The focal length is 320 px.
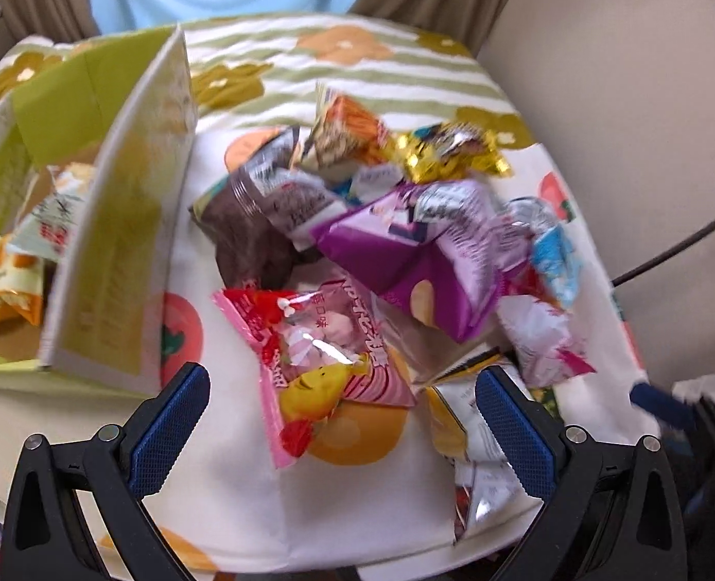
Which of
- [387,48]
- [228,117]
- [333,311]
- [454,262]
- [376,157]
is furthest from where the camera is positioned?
[387,48]

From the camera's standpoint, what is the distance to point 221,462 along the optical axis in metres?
0.20

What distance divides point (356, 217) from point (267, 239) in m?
0.07

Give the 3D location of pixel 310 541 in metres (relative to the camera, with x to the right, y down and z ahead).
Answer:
(-0.033, 0.194, 0.186)

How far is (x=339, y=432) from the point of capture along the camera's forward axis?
8.94 inches

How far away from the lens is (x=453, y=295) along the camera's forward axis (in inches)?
6.81

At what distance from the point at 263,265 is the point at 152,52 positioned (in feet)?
0.89

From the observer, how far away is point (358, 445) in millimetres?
226

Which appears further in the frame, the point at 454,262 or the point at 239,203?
the point at 239,203

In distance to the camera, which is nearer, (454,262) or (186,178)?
(454,262)

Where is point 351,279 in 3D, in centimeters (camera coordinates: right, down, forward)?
(-0.4, -0.8, 22.4)

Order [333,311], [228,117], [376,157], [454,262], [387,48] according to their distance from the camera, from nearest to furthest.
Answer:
1. [454,262]
2. [333,311]
3. [376,157]
4. [228,117]
5. [387,48]

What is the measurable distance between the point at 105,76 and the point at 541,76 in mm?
1230

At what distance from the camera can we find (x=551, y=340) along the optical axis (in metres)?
0.22

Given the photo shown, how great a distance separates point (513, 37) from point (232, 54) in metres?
1.10

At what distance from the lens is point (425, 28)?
102.9 cm

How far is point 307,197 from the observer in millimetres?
210

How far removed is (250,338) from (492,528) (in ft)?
0.86

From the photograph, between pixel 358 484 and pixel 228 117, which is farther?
pixel 228 117

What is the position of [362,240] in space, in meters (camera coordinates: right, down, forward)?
(0.003, -0.030, 0.189)

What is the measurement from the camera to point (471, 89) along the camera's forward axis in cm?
79.0

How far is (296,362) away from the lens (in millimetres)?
177

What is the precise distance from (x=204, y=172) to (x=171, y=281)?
0.13 metres
